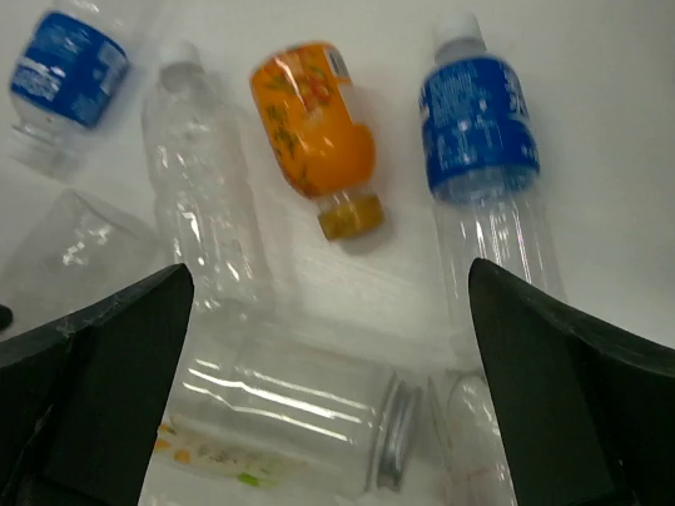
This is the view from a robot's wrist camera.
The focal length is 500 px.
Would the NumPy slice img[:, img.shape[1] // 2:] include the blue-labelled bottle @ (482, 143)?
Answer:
Yes
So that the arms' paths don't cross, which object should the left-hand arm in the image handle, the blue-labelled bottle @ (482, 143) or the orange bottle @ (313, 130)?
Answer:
The orange bottle
